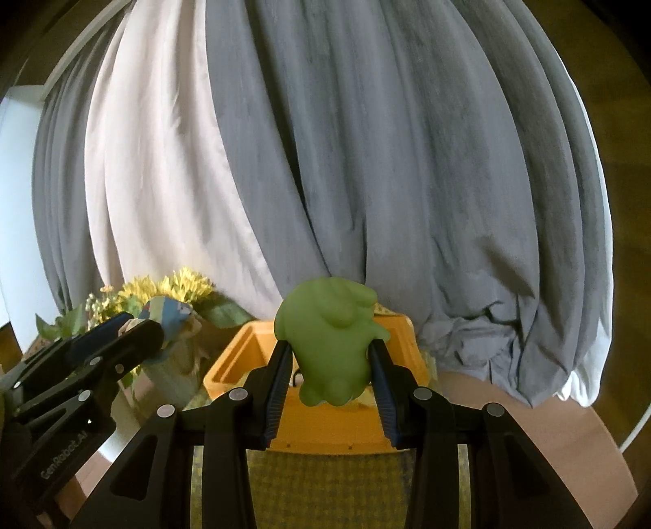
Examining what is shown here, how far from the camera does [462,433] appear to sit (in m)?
0.059

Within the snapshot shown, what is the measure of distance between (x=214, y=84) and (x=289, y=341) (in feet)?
1.817

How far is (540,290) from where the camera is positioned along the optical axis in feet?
1.023

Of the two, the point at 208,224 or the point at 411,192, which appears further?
the point at 208,224

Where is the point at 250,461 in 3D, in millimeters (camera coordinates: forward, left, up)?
(295, 119, -276)

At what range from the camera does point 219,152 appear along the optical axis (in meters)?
0.444

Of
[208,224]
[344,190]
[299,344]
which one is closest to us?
[299,344]

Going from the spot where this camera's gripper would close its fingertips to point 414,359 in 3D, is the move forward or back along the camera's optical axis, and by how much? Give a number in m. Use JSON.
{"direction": "forward", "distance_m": 0.174}

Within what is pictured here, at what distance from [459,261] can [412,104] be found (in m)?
0.288

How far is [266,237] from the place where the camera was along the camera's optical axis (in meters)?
0.434

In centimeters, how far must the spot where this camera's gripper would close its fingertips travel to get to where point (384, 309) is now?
30.6

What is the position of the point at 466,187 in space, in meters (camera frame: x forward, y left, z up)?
(0.327, -0.214, 0.144)

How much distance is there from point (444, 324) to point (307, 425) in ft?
1.127

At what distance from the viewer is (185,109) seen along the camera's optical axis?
369 mm

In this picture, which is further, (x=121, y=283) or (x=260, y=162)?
(x=121, y=283)

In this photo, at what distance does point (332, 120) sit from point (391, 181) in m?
0.144

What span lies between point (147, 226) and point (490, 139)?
2.161ft

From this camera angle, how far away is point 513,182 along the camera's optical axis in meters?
0.271

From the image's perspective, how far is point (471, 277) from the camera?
40.6 centimetres

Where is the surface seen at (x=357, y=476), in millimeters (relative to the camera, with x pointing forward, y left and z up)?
(266, -40, -270)

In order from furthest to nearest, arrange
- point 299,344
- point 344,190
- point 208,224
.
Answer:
point 208,224 > point 344,190 > point 299,344

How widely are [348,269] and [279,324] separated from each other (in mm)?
341

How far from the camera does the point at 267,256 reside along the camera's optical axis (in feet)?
1.626

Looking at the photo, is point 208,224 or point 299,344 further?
point 208,224

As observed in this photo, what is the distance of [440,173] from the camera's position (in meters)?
0.378

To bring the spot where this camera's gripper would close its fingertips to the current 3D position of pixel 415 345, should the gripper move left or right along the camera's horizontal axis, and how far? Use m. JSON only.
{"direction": "right", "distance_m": 0.121}

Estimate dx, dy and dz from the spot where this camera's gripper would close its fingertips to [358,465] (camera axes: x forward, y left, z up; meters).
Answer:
(0.155, -0.042, -0.227)
